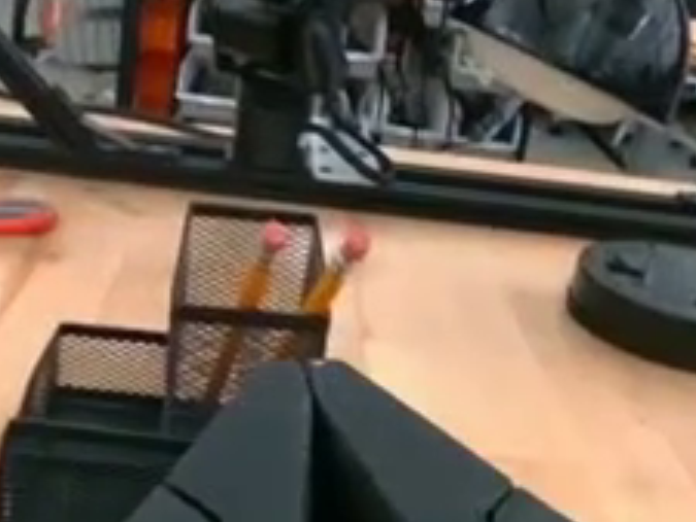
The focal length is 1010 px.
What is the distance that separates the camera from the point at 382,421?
0.287 ft

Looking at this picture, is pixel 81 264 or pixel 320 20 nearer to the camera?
pixel 81 264

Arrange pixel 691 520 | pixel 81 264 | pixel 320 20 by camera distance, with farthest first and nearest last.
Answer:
pixel 320 20, pixel 81 264, pixel 691 520

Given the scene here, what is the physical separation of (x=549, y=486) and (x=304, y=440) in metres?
0.374

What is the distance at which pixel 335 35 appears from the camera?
70.1cm

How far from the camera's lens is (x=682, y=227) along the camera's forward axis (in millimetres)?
732

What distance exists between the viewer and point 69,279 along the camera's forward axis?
1.777ft

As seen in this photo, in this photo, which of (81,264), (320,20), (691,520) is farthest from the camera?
(320,20)

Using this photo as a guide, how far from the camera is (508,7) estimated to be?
1.701 ft

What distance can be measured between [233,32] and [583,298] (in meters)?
0.287

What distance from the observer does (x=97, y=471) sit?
0.325 meters

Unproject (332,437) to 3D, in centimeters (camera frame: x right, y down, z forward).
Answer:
(-0.2, 1.5, 8.7)

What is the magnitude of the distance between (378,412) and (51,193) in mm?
610

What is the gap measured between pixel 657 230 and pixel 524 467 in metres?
0.332

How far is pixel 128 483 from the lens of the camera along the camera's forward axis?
1.072 ft

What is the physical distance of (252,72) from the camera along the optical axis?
70.0cm

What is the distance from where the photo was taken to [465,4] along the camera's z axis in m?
0.528

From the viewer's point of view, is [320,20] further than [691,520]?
Yes

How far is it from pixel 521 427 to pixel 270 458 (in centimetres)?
41.5

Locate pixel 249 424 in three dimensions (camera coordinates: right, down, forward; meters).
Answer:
(-0.009, 0.014, 0.086)

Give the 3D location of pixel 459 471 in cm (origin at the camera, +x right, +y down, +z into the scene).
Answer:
(0.8, 1.6, 7.8)

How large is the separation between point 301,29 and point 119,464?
0.419 m
